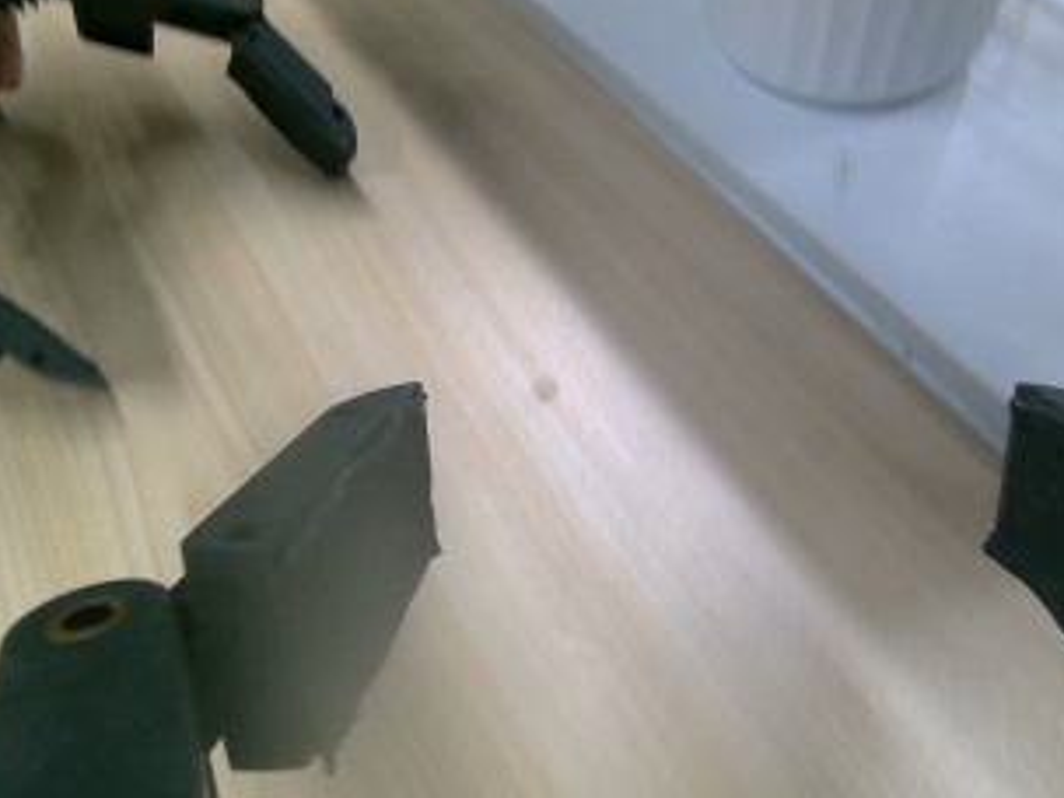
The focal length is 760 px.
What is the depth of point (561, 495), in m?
0.167
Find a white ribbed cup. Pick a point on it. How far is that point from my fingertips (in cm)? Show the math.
Where the fingertips would meet: pixel (709, 435), depth ~ 11.2 cm
White ribbed cup: pixel (855, 33), depth ~ 19.4 cm
Ahead = object depth - fingertip depth = 19.4 - 11.2 = 8.2 cm
Right of the fingertips ~ 4.4 cm
Down from the fingertips ~ -9.7 cm
Distance = sqrt(ahead**2 + right**2 + down**2) = sqrt(8.2**2 + 4.4**2 + (-9.7)**2) = 13.4 cm
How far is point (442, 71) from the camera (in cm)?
24.6
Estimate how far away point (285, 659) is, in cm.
6.5
